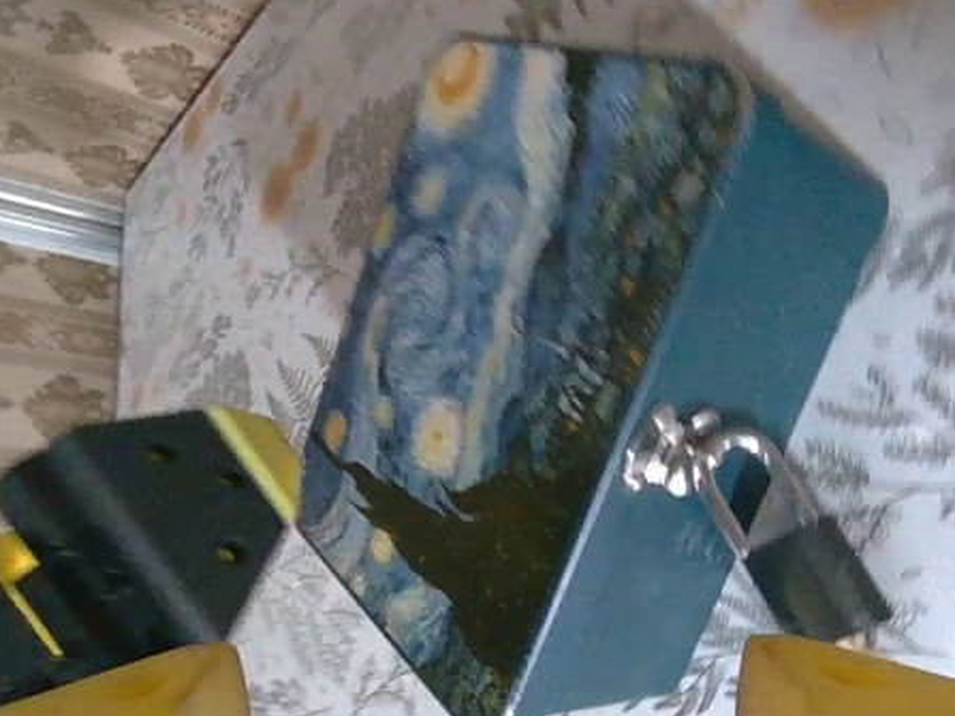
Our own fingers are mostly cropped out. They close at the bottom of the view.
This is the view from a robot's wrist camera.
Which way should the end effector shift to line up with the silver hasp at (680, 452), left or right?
right
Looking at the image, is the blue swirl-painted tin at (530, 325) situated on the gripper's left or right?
right
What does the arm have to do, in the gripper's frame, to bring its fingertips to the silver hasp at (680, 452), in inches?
1.9 to the right, 1.3 down, 4.1 forward
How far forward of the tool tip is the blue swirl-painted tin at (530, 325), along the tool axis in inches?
5.1
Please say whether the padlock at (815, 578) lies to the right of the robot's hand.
yes
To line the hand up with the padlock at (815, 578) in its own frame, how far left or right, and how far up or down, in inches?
3.3 to the right, 2.5 down
